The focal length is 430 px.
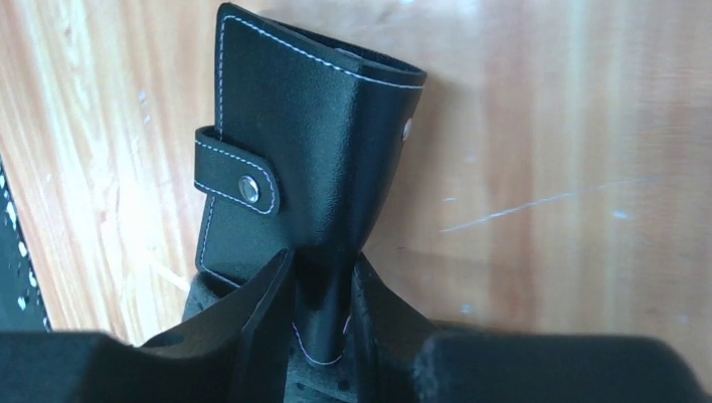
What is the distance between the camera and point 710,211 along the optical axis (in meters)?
0.119

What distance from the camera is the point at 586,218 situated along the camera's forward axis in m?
0.130

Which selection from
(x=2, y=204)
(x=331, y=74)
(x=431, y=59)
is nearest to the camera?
(x=331, y=74)

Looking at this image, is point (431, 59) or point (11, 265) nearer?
point (431, 59)

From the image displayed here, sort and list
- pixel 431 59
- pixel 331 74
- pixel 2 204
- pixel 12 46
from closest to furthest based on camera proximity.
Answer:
pixel 331 74 → pixel 431 59 → pixel 12 46 → pixel 2 204

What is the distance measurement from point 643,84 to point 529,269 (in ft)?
0.201

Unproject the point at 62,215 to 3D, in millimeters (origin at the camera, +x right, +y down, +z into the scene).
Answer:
(-158, 8, 224)

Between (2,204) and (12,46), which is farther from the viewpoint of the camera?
(2,204)

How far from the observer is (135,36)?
0.572ft

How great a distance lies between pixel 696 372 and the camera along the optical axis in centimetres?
13.0

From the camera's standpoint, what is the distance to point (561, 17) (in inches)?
4.69

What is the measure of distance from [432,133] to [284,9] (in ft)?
0.219

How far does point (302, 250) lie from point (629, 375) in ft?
0.369

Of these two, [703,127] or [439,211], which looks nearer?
[703,127]

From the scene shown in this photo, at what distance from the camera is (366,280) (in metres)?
0.113

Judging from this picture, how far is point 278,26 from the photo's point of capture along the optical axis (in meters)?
0.118

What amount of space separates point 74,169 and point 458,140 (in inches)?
7.42

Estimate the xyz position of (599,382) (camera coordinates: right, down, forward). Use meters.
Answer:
(0.018, 0.013, 0.032)

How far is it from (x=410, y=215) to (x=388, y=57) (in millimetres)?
53

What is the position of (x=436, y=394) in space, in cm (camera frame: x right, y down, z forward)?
(0.6, 1.5, 3.5)

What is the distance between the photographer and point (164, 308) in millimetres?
213

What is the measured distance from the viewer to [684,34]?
111mm

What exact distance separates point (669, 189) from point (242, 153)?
0.123 m
